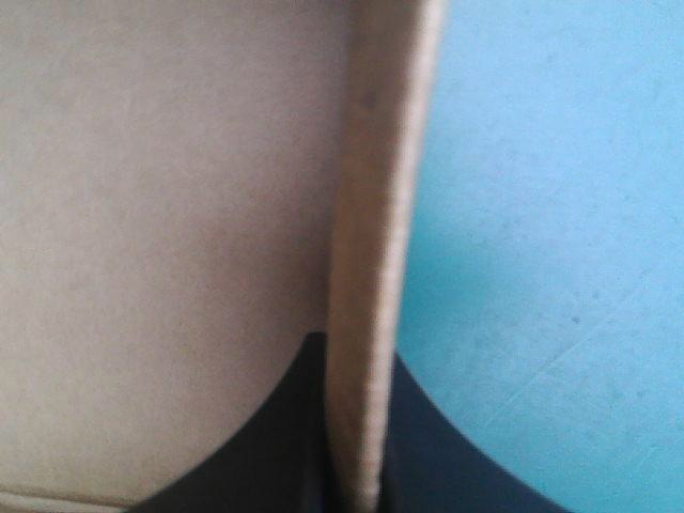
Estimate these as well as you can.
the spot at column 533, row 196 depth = 0.157 meters.
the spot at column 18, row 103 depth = 0.161 meters.
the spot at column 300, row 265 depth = 0.163 meters.
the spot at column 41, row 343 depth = 0.173 meters.
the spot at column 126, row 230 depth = 0.165 meters.
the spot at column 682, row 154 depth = 0.152 meters.
